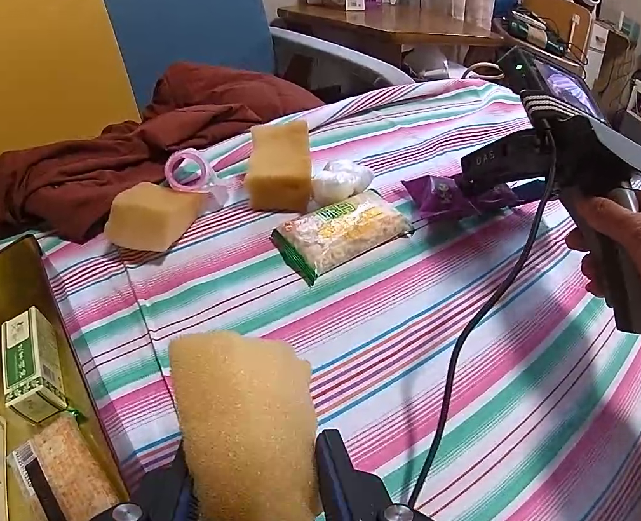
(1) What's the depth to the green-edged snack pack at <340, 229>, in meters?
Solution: roughly 0.296 meters
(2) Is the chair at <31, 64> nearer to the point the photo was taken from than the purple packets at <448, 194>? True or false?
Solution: false
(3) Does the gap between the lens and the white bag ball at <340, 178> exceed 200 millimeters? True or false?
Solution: true
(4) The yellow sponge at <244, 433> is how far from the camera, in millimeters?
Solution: roughly 89 millimeters
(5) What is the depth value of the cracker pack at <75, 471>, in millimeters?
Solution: roughly 148 millimeters
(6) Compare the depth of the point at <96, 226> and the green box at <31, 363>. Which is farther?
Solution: the point at <96, 226>
